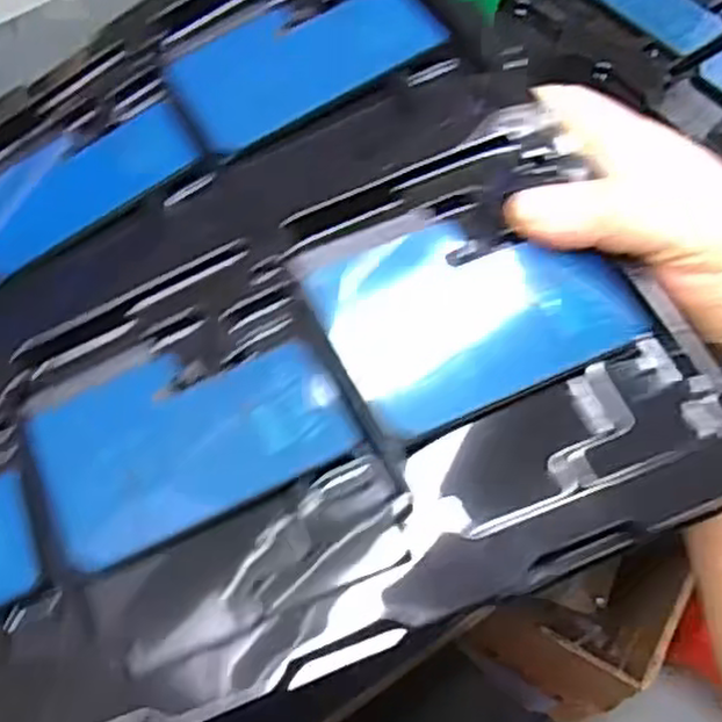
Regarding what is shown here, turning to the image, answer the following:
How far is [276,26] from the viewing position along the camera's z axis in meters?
0.325

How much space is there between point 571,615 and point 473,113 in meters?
0.861

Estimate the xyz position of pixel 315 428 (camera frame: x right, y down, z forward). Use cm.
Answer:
(-1.6, 2.1, 23.7)

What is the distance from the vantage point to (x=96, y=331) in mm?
260

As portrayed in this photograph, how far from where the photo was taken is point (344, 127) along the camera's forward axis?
0.979 ft

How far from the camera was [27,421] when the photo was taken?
0.240 meters

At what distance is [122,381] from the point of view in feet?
0.816

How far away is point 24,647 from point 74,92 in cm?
23.4

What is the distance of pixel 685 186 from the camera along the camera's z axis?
0.919 feet

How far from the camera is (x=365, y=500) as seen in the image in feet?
0.757

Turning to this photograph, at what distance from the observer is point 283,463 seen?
23.2 cm

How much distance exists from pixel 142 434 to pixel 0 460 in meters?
0.049

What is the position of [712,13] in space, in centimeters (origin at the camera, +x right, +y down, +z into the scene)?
(20.7, -21.3, 58.1)

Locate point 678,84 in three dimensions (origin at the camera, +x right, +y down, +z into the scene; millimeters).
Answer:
(175, -158, 536)

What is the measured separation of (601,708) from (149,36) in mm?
864

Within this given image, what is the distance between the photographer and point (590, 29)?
0.559m

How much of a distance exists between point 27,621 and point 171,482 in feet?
0.188
